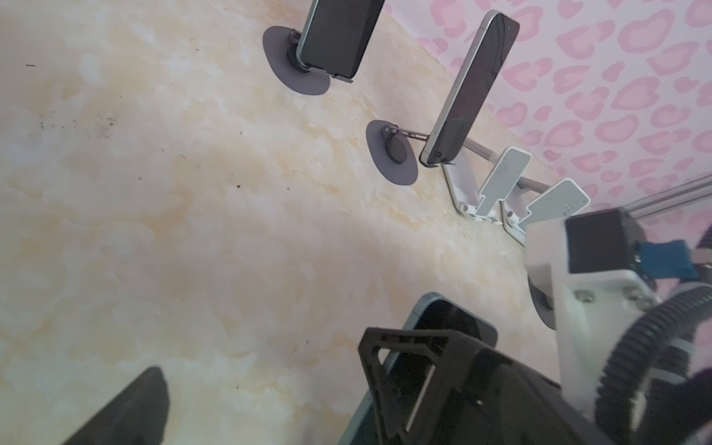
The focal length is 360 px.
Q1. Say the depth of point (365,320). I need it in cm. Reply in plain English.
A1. The camera is separated from point (365,320) by 32.3 centimetres.

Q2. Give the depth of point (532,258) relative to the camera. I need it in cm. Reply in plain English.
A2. In camera coordinates, point (532,258) has a depth of 19.0 centimetres.

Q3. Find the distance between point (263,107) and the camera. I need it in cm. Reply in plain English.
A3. From the look of it, point (263,107) is 32.6 centimetres from the camera.

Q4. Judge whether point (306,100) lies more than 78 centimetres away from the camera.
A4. nope

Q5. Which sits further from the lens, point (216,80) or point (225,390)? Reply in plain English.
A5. Measured from the camera, the farther of point (225,390) and point (216,80) is point (216,80).

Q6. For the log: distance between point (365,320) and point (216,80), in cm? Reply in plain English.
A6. Measured point to point, point (365,320) and point (216,80) are 23.5 centimetres apart.

